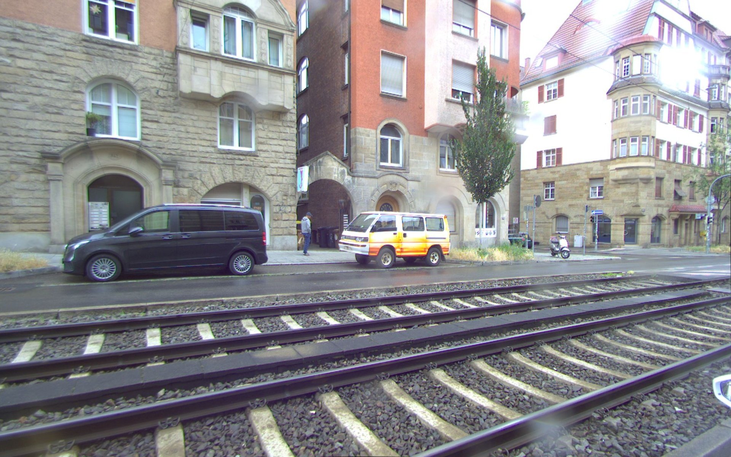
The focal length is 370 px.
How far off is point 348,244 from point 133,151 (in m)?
8.16

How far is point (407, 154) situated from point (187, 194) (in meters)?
10.5

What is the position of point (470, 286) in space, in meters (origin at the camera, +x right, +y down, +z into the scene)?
(2.44, 1.26, 8.94)

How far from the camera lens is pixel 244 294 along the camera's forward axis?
34.9ft

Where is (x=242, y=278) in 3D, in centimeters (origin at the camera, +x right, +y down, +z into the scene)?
(-353, 127, 1051)

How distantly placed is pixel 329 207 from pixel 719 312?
15.8 m

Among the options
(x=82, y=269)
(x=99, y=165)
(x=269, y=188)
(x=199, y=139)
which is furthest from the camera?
(x=269, y=188)

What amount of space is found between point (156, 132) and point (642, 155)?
35513 mm

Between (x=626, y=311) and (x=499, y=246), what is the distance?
10.4 m

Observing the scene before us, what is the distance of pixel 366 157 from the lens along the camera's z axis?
1803 cm

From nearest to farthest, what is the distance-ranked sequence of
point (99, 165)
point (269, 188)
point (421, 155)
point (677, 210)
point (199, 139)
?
point (99, 165) < point (199, 139) < point (269, 188) < point (421, 155) < point (677, 210)

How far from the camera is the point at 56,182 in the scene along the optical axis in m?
12.0

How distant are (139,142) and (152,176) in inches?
46.5

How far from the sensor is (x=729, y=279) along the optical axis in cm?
1264

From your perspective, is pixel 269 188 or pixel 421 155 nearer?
pixel 269 188

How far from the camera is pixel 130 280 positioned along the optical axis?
29.6 ft

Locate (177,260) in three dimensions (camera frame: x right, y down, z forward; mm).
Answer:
(-4958, 730, 9753)

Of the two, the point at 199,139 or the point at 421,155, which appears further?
the point at 421,155

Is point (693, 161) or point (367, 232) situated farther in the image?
point (693, 161)

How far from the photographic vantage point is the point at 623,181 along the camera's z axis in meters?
32.3

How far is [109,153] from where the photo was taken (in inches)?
504

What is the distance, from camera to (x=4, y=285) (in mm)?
7941

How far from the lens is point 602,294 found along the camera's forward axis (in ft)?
29.5
